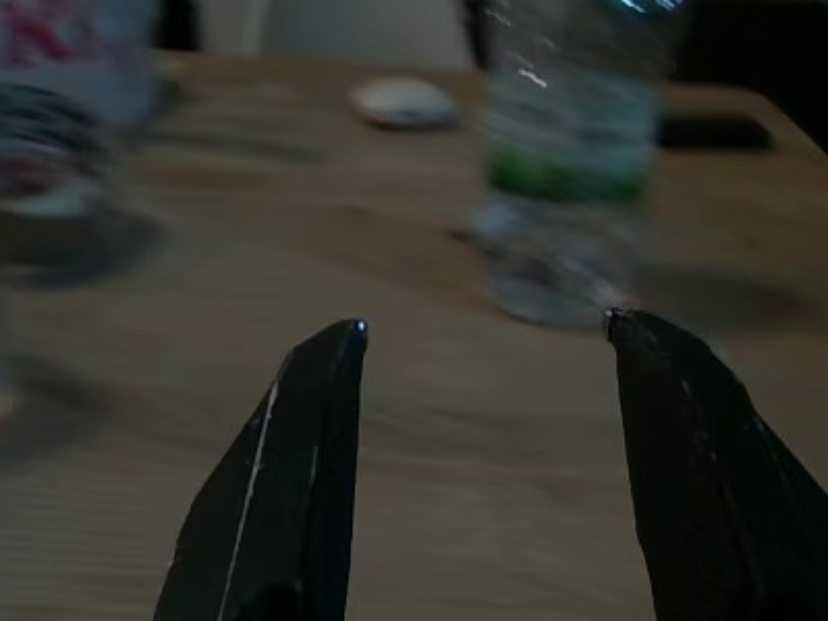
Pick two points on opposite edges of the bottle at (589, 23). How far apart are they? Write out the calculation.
True size ~ 6.8 cm
Edge pixels: (495, 5), (676, 40)
Apparent size = sqrt((676 - 495)**2 + (40 - 5)**2) = 184 px
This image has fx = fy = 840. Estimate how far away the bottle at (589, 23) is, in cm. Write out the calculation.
Depth = focal length * true size / apparent size = 840 * 6.8 / 184 = 31.0 cm
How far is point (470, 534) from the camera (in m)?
0.241
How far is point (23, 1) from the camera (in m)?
0.435
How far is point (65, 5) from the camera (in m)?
0.457
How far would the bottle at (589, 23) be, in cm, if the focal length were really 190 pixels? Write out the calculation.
Depth = focal length * true size / apparent size = 190 * 6.8 / 184 = 7.0 cm
